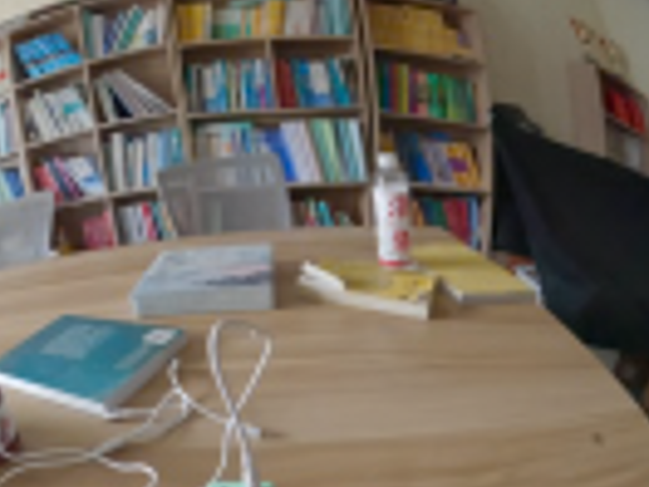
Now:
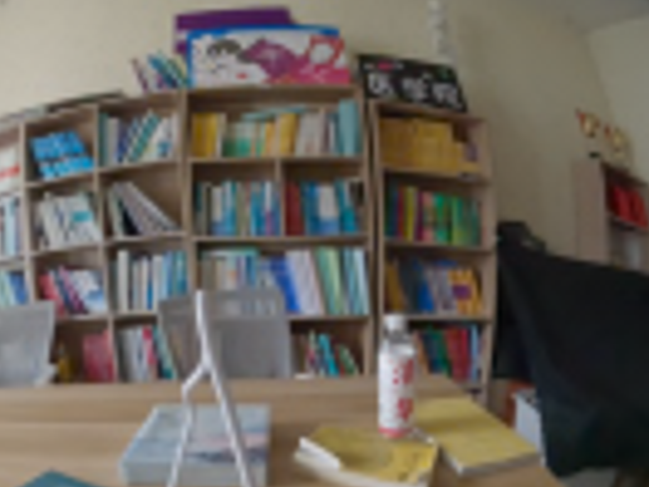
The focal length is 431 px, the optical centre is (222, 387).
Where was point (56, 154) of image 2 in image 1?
[42, 55]
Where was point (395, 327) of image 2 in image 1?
[389, 165]
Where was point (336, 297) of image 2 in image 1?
[333, 164]
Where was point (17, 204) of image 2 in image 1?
[6, 105]
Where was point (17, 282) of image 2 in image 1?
[12, 178]
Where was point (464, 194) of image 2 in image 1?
[458, 75]
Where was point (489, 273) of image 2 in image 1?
[485, 149]
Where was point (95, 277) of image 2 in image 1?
[90, 162]
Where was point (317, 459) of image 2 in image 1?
[320, 282]
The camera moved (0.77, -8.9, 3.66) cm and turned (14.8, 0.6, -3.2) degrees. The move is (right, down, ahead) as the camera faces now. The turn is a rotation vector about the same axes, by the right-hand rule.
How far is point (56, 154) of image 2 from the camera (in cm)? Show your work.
Match in image 1: (42, 55)
Lens distortion: too large to triangulate
Depth ≈ 175.5 cm
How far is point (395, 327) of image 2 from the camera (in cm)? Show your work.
Match in image 1: (389, 165)
Lens distortion: too large to triangulate
Depth ≈ 62.5 cm
